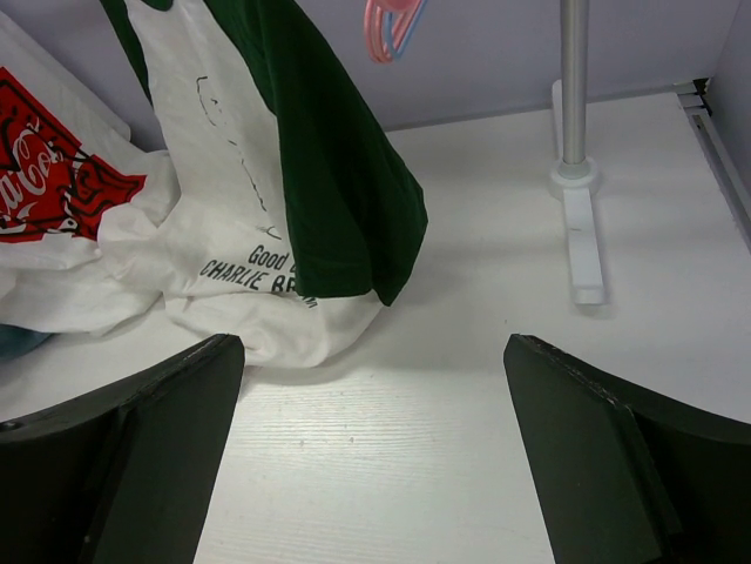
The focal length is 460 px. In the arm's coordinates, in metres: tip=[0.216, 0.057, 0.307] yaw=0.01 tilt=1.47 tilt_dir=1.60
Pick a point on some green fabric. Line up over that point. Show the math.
Green fabric: at (356, 208)
Where the gripper would land: (464, 508)
Gap right in the picture ≈ -0.052 m
Gap up in the picture ≈ 0.209 m
Picture right, in the arm's axes = (cos(yaw), sin(yaw)) = (cos(0.01), sin(0.01)) = (1.000, 0.010)
Picture up, in the arm's axes = (-sin(yaw), cos(yaw)) = (-0.010, 1.000)
Move = gap right × picture right + gap up × picture up = -0.052 × (1.000, 0.010) + 0.209 × (-0.010, 1.000) = (-0.054, 0.208) m
Goal = tip + move = (0.216, 0.057) + (-0.054, 0.208) = (0.162, 0.265) m
Distance to move = √((-0.054)² + 0.208²) = 0.215 m
Already lined up (within 0.02 m)? 0.215 ≥ 0.02, so no
